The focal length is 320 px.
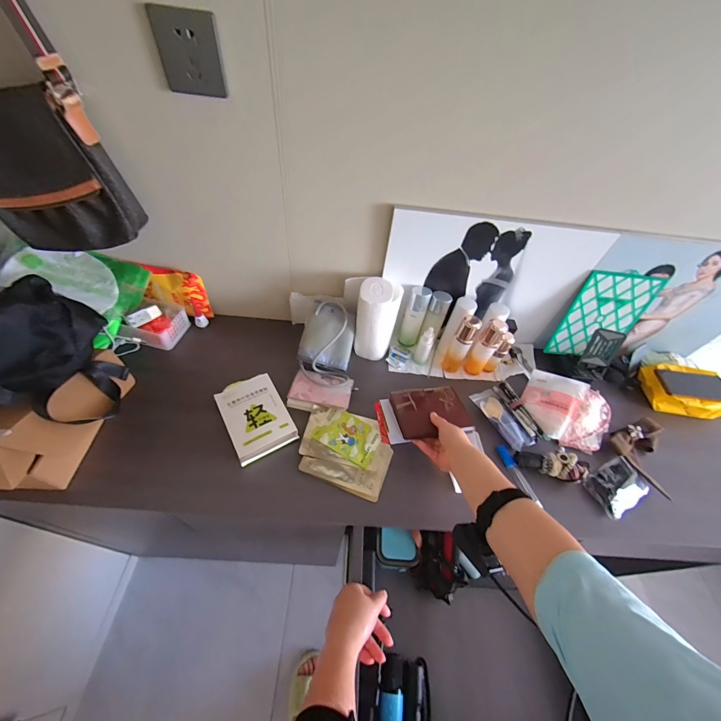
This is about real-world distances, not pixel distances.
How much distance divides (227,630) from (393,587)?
0.858 m

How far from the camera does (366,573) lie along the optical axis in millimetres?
555

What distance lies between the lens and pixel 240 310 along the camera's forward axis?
33.19 inches

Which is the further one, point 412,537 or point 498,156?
point 498,156

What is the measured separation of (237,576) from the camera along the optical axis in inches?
45.38

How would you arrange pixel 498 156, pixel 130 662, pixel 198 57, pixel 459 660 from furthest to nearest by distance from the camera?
pixel 498 156
pixel 130 662
pixel 459 660
pixel 198 57

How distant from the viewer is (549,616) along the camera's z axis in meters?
0.309

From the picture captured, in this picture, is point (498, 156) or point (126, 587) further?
point (498, 156)

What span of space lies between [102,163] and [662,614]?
7.491ft

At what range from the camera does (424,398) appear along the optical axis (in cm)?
68.9

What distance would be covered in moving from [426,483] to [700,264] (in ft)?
2.405

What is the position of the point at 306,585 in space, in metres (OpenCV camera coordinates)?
(-0.193, 0.802, 1.125)

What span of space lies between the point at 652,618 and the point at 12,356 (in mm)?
830

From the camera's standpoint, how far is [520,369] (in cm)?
80.2

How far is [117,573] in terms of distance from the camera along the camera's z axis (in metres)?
1.000

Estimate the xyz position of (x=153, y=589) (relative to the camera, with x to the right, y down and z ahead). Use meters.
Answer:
(-0.688, 0.763, 1.053)

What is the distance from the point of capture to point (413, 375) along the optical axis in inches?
31.34

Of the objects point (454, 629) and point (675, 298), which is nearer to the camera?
point (454, 629)

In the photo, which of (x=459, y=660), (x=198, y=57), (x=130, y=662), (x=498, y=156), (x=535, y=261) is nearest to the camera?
(x=198, y=57)

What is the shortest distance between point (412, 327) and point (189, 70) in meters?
0.606

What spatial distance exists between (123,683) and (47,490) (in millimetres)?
841

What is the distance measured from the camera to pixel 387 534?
0.601m

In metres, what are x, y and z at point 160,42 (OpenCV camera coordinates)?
(-0.279, -0.443, 0.440)
